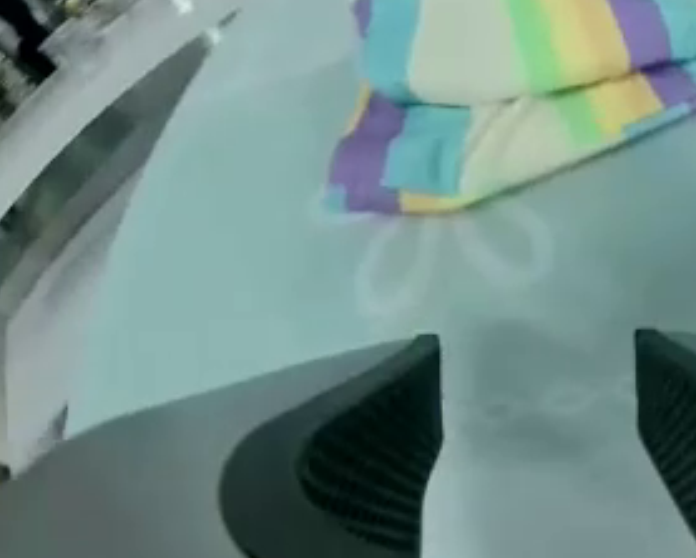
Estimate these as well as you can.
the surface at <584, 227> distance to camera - 14.0 centimeters.
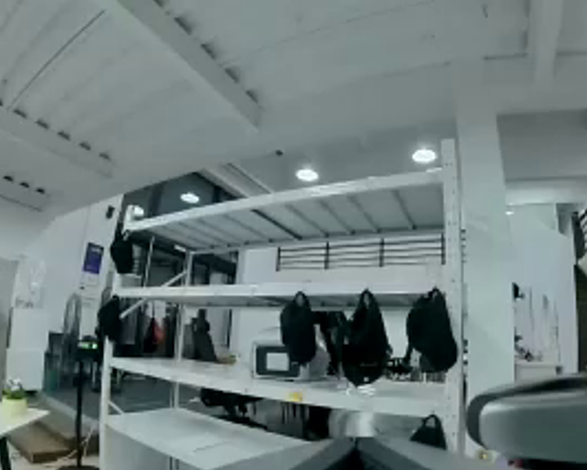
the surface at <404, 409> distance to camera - 95.4 centimeters.
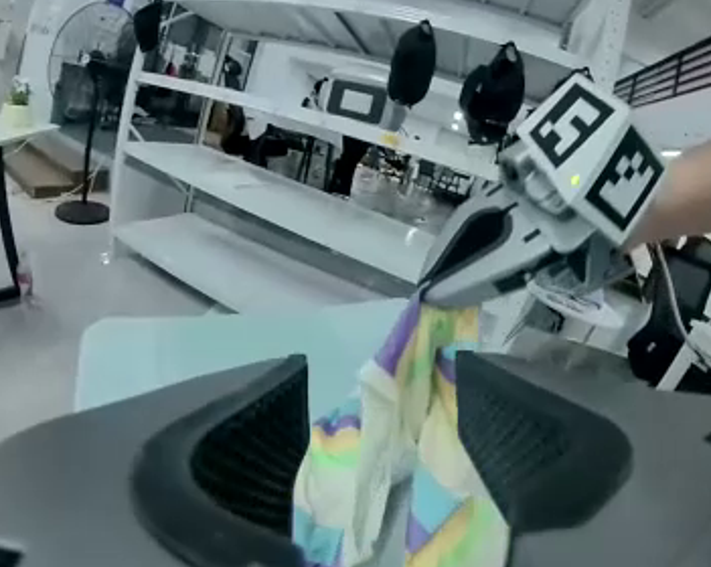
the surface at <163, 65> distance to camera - 375.4 centimeters.
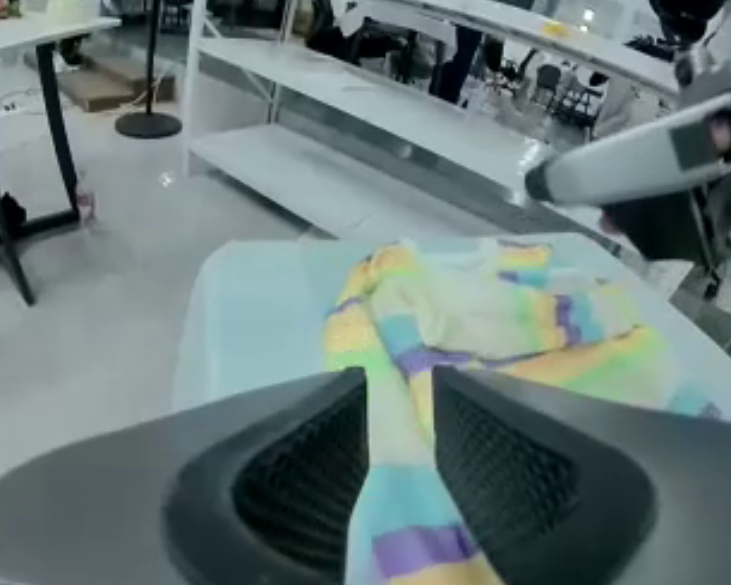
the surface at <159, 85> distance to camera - 210.4 centimeters.
